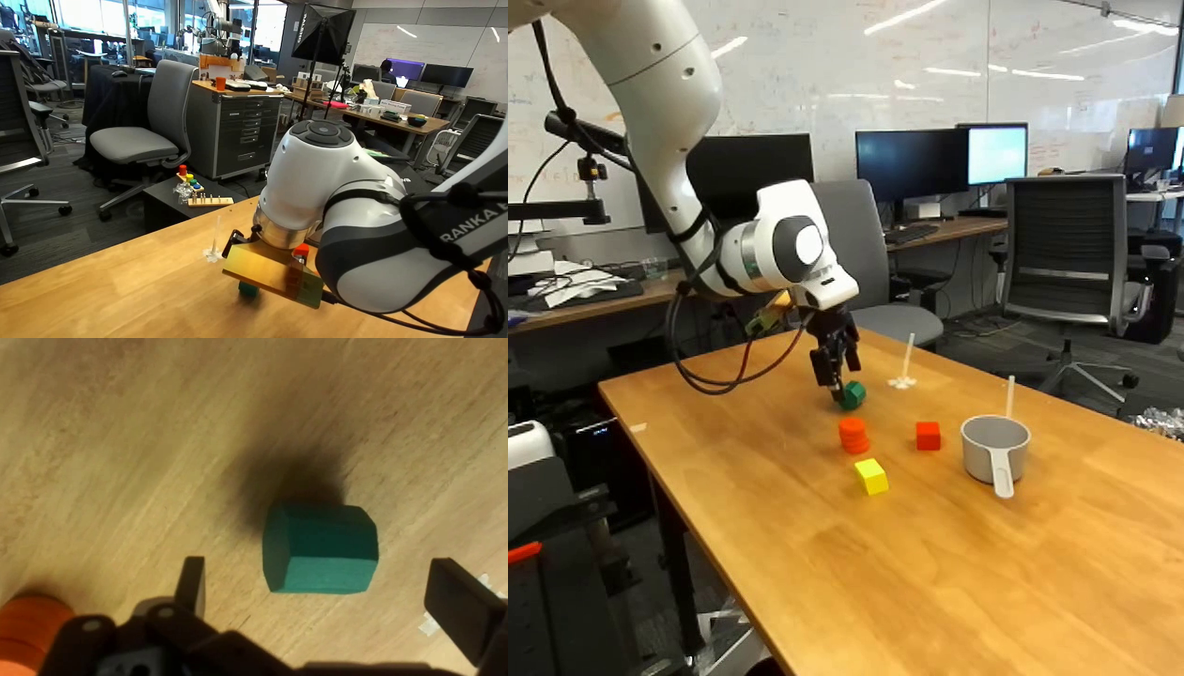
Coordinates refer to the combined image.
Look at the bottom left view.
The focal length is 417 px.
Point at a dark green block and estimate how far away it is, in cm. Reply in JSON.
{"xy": [327, 567], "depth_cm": 16.3}
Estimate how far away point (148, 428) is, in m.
0.161
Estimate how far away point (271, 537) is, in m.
0.184
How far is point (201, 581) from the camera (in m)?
0.137
